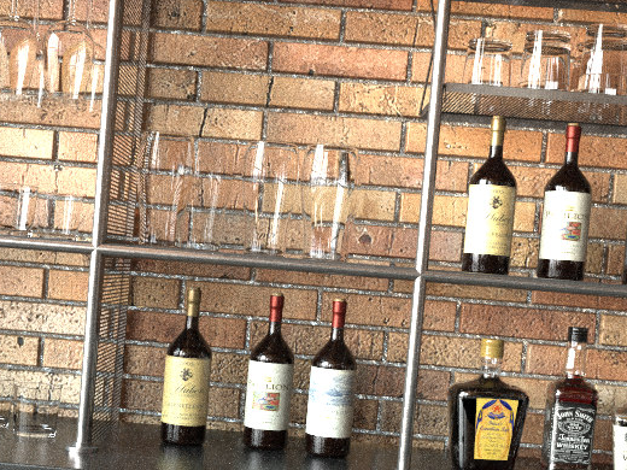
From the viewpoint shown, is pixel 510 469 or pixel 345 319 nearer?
pixel 510 469

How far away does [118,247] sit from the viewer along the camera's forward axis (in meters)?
1.84

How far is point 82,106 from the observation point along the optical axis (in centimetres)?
205

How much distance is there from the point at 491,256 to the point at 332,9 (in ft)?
2.10

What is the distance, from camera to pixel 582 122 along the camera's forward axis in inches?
87.4

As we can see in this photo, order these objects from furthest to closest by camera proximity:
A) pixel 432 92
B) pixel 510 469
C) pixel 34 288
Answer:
1. pixel 34 288
2. pixel 510 469
3. pixel 432 92

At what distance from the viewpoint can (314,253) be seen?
1923mm

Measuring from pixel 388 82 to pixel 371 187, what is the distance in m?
0.22

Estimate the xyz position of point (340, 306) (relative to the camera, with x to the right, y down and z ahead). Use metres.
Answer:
(0.05, 0.14, 2.01)

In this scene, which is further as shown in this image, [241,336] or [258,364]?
[241,336]

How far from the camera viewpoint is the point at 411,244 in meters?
2.22

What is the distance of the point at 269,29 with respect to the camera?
2.22m

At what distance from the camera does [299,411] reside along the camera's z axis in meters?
2.21

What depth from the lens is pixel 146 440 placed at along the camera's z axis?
1.99 m

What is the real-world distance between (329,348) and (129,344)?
47 cm

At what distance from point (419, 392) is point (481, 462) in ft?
0.90

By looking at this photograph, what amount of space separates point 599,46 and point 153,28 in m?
0.89

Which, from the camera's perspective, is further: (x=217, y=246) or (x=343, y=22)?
(x=343, y=22)

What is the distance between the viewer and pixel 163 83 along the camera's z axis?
222 centimetres

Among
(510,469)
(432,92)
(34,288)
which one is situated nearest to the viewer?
(432,92)

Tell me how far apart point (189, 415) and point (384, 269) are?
461 millimetres

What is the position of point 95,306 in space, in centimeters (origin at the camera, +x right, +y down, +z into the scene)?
(-38, 12, 184)

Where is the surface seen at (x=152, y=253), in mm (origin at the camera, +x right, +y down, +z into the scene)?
(-279, 32, 1840)
